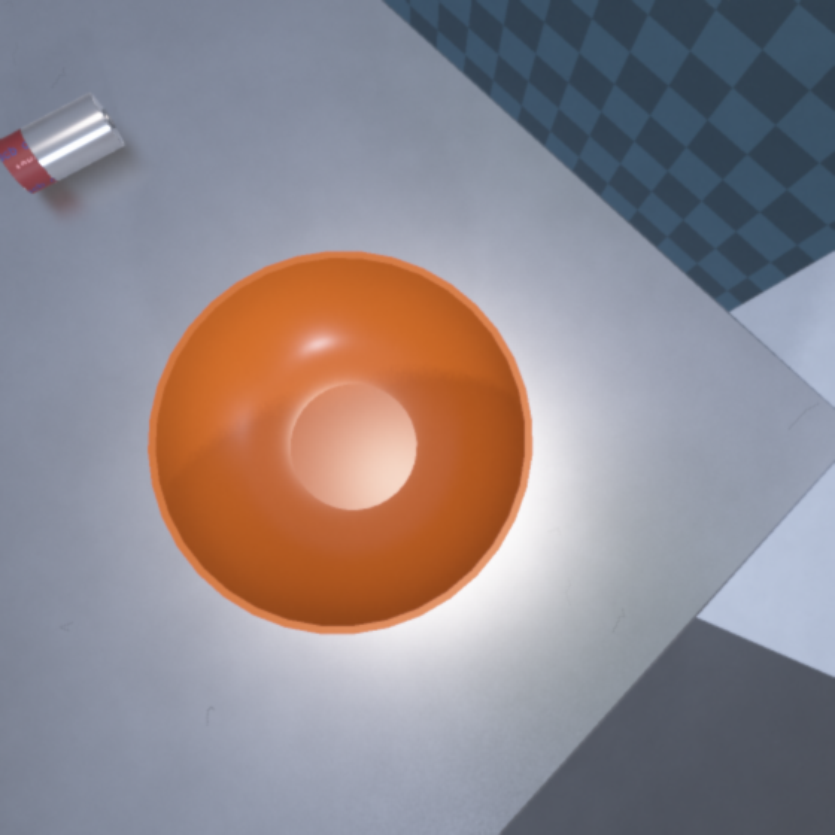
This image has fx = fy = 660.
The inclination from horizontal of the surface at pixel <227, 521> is 58 degrees.
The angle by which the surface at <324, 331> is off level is 46 degrees.
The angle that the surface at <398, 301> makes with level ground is 62 degrees.
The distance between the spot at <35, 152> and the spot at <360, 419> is 19.3 cm.
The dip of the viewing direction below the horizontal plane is 83 degrees.
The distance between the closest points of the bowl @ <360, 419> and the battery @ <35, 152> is 11.5 cm.
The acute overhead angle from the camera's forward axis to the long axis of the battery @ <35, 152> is 58 degrees.
